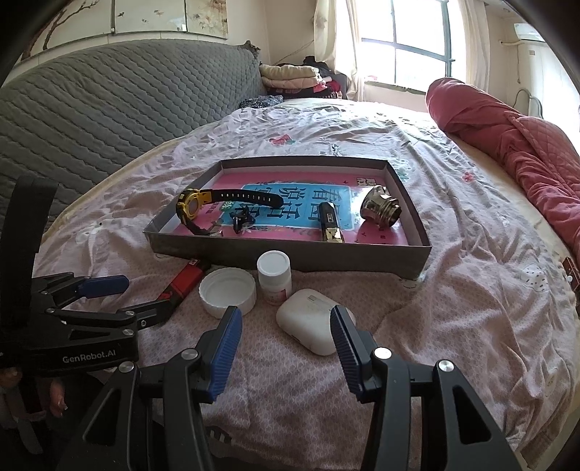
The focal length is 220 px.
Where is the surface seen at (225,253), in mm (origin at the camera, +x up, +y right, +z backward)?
(0, -60, -209)

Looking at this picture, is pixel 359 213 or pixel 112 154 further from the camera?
pixel 112 154

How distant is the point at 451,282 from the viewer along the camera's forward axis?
0.545 ft

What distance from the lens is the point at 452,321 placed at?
14.4 cm

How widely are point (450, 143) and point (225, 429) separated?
0.885m

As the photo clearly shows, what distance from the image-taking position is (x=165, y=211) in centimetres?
25.9

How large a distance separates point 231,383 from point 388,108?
60.60 inches

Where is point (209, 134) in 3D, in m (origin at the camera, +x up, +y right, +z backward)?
(0.400, -0.263, -0.636)

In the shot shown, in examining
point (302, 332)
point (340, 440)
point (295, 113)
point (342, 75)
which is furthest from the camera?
point (342, 75)

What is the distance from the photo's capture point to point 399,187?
26.5 cm

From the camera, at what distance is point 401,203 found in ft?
0.836

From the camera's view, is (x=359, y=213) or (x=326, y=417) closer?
(x=326, y=417)

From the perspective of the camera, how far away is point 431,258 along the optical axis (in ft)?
0.650

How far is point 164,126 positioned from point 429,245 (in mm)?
989

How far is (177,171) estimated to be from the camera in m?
0.415

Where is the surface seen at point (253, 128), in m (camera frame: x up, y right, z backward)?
(0.421, -0.117, -0.658)

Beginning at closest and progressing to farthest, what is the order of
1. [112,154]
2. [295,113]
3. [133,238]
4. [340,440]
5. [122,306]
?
[340,440] < [122,306] < [133,238] < [112,154] < [295,113]

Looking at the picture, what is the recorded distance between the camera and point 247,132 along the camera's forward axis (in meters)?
0.632

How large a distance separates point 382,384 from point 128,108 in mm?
955

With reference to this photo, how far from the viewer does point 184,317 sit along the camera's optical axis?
0.584 ft

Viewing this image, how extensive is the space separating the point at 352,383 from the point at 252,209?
250 mm

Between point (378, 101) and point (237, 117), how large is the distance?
2.321m

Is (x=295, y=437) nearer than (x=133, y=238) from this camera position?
Yes
